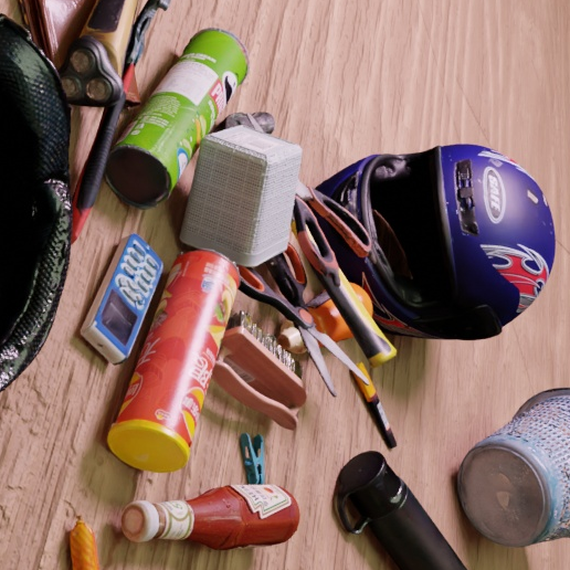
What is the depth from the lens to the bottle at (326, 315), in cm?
115.5
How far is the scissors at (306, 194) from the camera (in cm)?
110.5
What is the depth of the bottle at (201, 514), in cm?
92.4
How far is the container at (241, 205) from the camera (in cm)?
100.9
